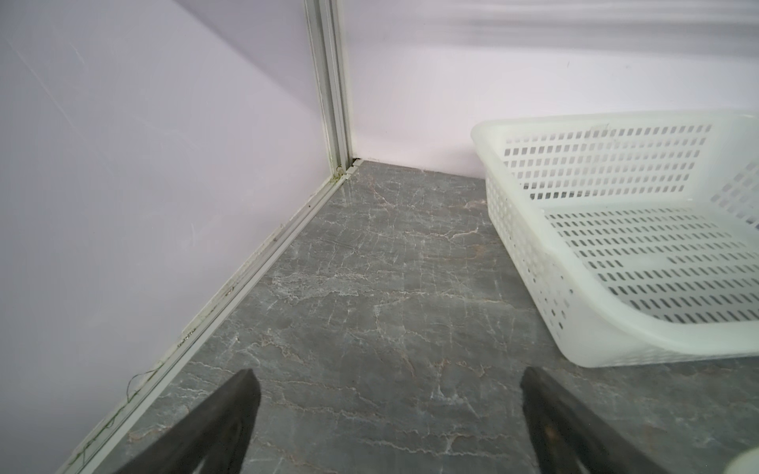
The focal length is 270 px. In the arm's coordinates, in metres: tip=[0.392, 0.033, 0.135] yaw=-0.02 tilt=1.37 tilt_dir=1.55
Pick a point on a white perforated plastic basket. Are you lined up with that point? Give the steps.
White perforated plastic basket: at (623, 198)
Where the gripper would land, going straight down: below the image
Offset right in the image ≈ 0.319 m
Offset up in the image ≈ 0.256 m
Image right, in the arm's axes = (cos(yaw), sin(yaw)) = (cos(-0.02), sin(-0.02)) = (1.000, -0.020)
Image up, in the arm's axes = (-sin(yaw), cos(yaw)) = (0.020, 1.000)
Move = offset right * image right + offset up * image up = 0.319 * (1.000, -0.020) + 0.256 * (0.020, 1.000) = (0.324, 0.250) m
New position = tip + move = (0.392, 0.033) + (0.324, 0.250) = (0.716, 0.283) m
Distance to move = sqrt(0.324^2 + 0.250^2) = 0.409 m
Lined up (within 0.02 m)? 0.409 >= 0.02, so no
